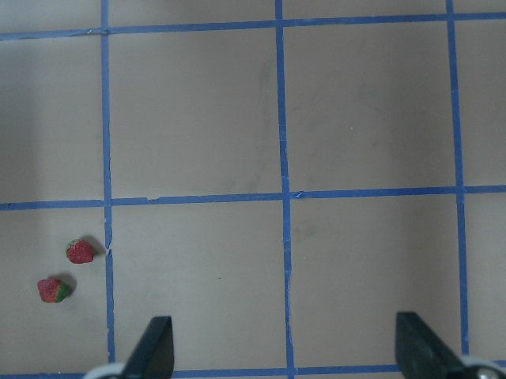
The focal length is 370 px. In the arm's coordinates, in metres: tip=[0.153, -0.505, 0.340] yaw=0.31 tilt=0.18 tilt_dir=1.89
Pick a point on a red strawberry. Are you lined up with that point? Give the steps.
Red strawberry: at (80, 250)
Going straight down, the gripper lands at: (267, 252)
Error right in the image ~ -0.240 m
Error up in the image ~ 0.011 m
Image right, in the arm's axes = (cos(yaw), sin(yaw)) = (cos(0.31), sin(0.31)) = (0.952, 0.305)
Image up, in the arm's axes = (-sin(yaw), cos(yaw)) = (-0.305, 0.952)
Move = error right * image right + error up * image up = -0.240 * (0.952, 0.305) + 0.011 * (-0.305, 0.952) = (-0.232, -0.063) m
Target = tip + move = (0.153, -0.505) + (-0.232, -0.063) = (-0.079, -0.568) m
Distance to move = sqrt((-0.232)**2 + (-0.063)**2) = 0.240 m
Lined up (within 0.02 m)? 0.240 >= 0.02, so no
